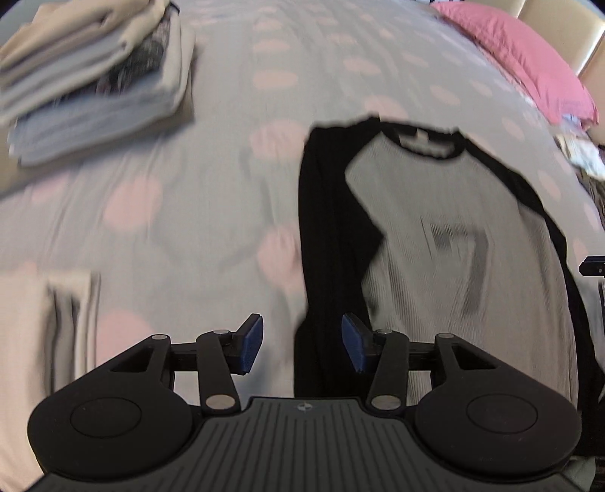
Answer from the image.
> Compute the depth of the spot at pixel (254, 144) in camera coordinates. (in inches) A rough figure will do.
I'd estimate 12 in.
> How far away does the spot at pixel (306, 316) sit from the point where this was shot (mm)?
Roughly 230 mm from the viewpoint.
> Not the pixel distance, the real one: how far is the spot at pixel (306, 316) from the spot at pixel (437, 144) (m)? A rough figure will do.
Close to 0.30 m.
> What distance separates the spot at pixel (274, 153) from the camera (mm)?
Somewhere near 304 mm.
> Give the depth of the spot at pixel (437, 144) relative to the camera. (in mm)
I'd say 345 mm.
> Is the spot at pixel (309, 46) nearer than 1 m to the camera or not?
yes
